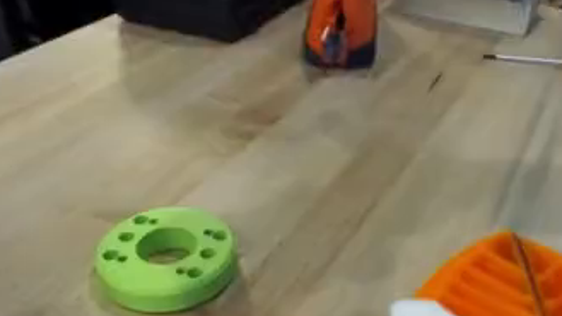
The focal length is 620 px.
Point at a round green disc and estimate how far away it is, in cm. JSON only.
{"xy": [168, 251], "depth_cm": 42.5}
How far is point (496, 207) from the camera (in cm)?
50.0
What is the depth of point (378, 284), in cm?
41.9
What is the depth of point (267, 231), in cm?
45.7
